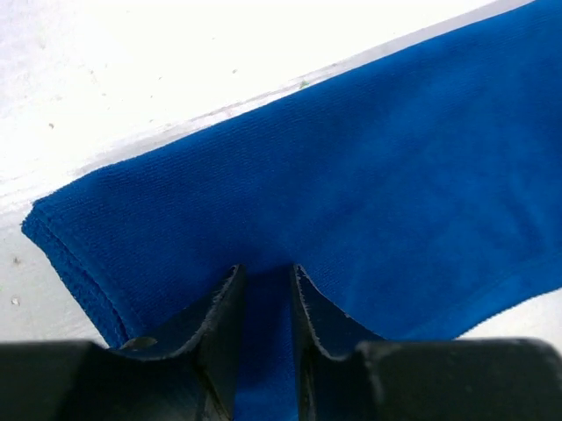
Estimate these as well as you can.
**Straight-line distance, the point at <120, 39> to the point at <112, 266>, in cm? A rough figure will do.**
9 centimeters

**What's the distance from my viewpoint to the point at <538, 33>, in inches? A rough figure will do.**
7 inches

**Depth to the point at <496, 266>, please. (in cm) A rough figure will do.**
19 centimeters

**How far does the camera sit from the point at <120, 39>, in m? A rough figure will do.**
0.13 meters

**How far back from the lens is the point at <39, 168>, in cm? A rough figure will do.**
13 centimeters

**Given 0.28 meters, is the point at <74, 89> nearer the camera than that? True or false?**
True

